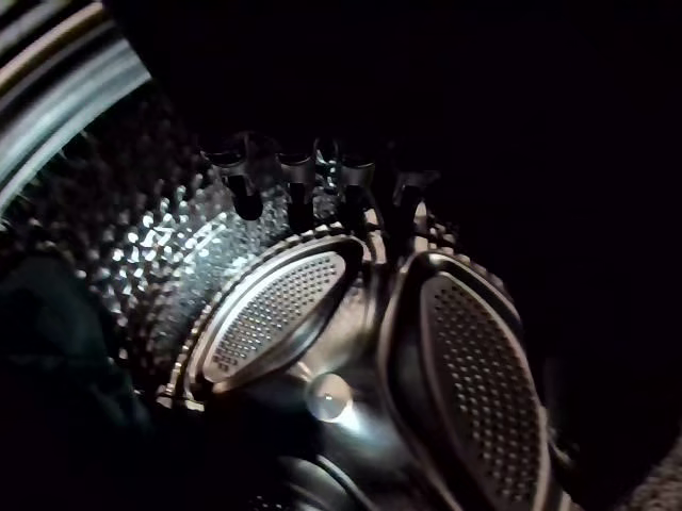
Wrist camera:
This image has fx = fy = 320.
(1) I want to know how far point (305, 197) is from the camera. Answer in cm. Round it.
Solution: 19 cm
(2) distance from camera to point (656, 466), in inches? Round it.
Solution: 4 in
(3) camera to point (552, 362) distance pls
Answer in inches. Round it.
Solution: 6 in
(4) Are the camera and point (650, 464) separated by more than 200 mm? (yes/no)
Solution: No
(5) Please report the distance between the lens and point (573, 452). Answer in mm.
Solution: 146 mm
